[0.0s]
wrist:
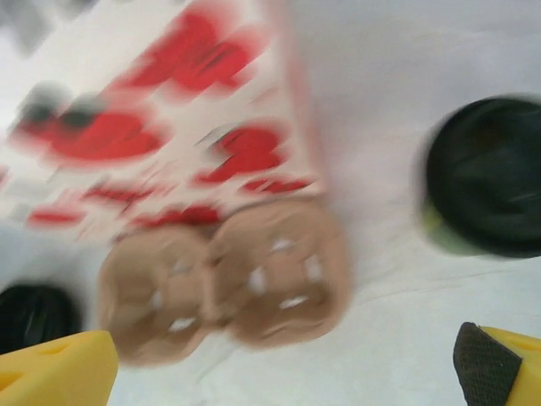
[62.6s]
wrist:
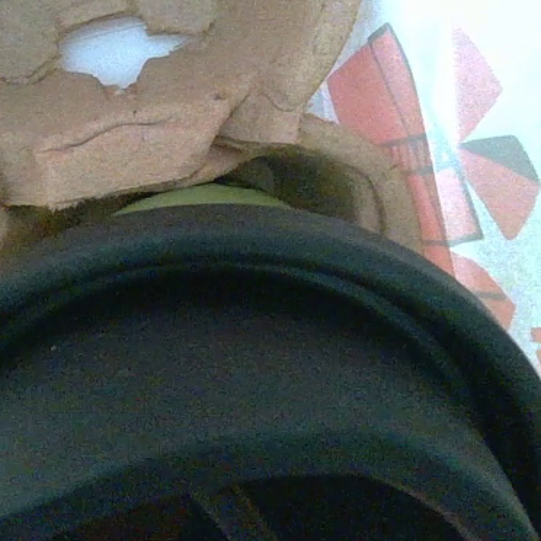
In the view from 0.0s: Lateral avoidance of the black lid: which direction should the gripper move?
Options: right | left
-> left
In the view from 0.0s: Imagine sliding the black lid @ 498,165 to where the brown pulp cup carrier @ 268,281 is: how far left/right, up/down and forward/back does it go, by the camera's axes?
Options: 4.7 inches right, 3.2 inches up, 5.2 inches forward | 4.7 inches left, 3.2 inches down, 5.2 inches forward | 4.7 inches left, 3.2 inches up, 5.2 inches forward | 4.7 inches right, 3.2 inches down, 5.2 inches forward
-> 4.7 inches left, 3.2 inches down, 5.2 inches forward
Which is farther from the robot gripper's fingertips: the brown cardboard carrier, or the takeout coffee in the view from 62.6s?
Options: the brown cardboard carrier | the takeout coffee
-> the brown cardboard carrier
